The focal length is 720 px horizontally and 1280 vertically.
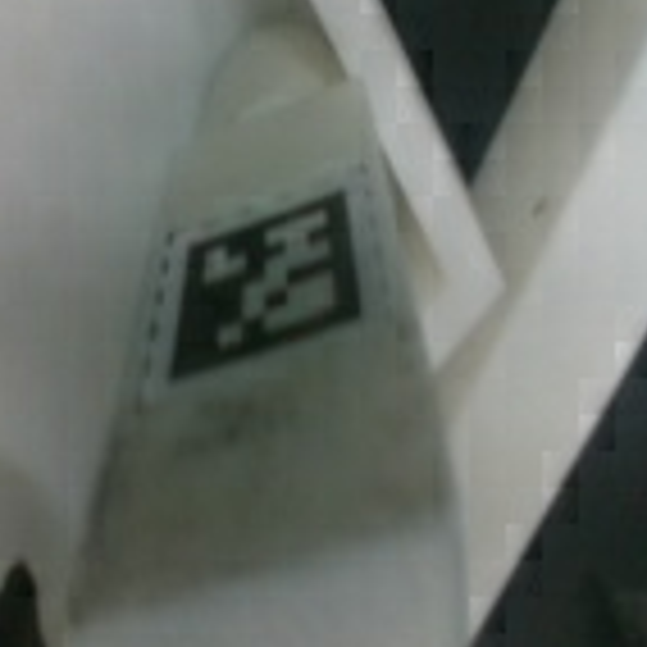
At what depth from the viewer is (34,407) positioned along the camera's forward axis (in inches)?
5.90

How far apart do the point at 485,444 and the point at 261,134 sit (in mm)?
51

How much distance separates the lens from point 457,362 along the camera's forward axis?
0.417 feet

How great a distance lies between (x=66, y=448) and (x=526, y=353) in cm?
9.5

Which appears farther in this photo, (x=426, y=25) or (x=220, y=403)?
(x=426, y=25)

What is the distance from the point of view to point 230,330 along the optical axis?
0.078 meters

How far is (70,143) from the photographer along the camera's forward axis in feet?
0.445

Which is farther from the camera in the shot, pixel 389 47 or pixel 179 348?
pixel 389 47

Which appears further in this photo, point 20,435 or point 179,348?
point 20,435

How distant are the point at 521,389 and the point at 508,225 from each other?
16 mm

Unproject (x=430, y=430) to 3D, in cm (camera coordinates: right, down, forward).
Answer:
(0.9, 0.5, 6.2)

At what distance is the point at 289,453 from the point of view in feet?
0.208

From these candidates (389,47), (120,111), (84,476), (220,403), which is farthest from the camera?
(84,476)

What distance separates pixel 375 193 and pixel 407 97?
30mm

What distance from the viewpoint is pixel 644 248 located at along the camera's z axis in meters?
0.122

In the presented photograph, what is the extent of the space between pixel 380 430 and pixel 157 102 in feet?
0.282

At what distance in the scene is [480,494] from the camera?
0.132m

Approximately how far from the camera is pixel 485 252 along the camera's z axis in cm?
12.4

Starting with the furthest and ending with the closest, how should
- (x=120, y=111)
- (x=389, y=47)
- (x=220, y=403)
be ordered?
(x=120, y=111) > (x=389, y=47) > (x=220, y=403)

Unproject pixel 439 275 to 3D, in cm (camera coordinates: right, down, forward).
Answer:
(2.0, -0.5, 12.5)

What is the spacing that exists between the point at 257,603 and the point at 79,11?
9.4 centimetres

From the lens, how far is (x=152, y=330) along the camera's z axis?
8.2cm

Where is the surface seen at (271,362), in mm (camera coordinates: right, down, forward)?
(-5, 2, 72)
